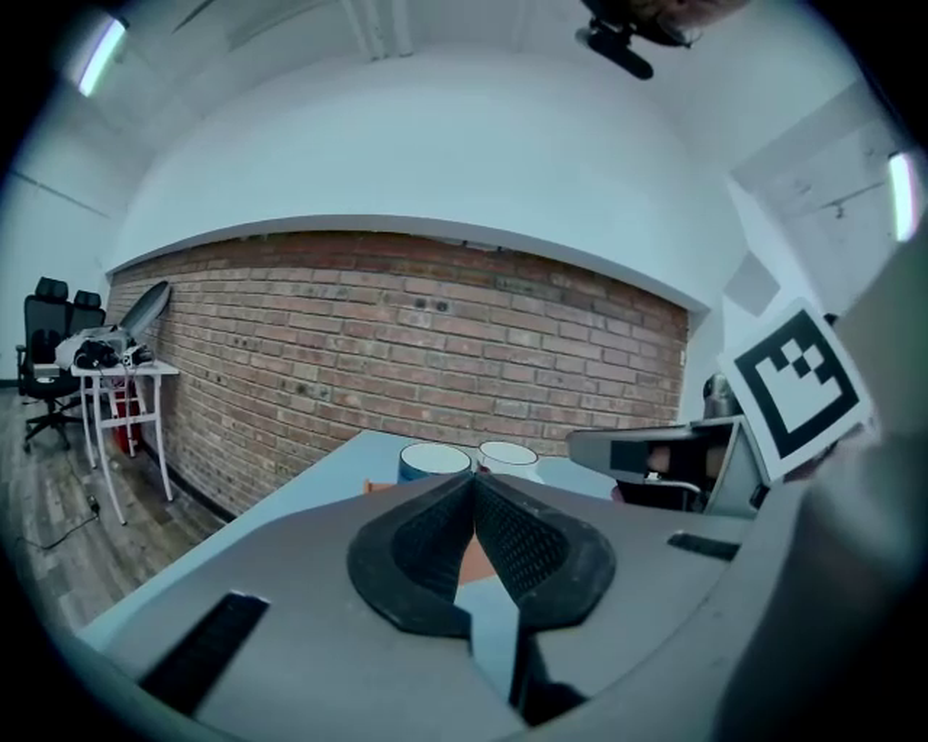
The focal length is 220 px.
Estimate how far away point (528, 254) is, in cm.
69.6
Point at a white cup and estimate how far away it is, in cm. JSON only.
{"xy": [498, 457], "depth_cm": 26.2}
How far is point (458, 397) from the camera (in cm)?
68.8
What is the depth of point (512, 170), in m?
0.556
